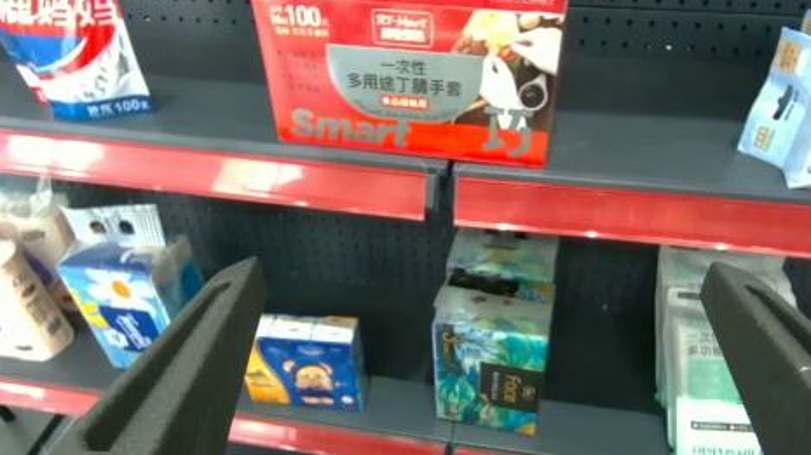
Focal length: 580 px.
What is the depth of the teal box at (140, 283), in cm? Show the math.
Physical size ≈ 15.8 cm
Edge pixels: (83, 316), (191, 255)
Size in the image = √((191 − 83)² + (316 − 255)²) = 124 px
Depth = focal length × physical size / size in the image = 580 × 15.8 / 124 = 73.9 cm
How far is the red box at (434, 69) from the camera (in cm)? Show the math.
Physical size ≈ 23.3 cm
Edge pixels: (263, 58), (557, 77)
Size in the image = √((557 − 263)² + (77 − 58)²) = 295 px
Depth = focal length × physical size / size in the image = 580 × 23.3 / 295 = 45.8 cm
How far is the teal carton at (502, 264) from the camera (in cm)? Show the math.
Physical size ≈ 13.1 cm
Edge pixels: (447, 260), (555, 269)
Size in the image = √((555 − 447)² + (269 − 260)²) = 108 px
Depth = focal length × physical size / size in the image = 580 × 13.1 / 108 = 70.4 cm
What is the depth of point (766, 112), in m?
0.47
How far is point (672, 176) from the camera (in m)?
0.47
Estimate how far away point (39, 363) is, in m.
0.82
